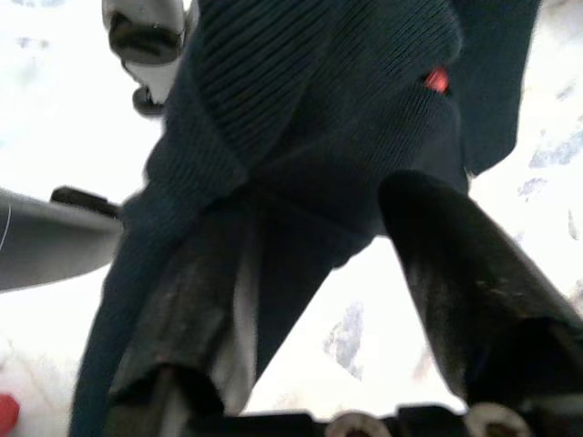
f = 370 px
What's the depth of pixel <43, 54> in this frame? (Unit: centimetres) 72.0 cm
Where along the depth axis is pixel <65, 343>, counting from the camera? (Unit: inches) 27.5 in
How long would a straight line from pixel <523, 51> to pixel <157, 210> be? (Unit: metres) 0.123 m
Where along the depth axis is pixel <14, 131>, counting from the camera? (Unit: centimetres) 70.8 cm
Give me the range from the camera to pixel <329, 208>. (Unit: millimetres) 108 mm
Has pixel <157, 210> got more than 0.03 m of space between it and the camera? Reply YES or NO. YES
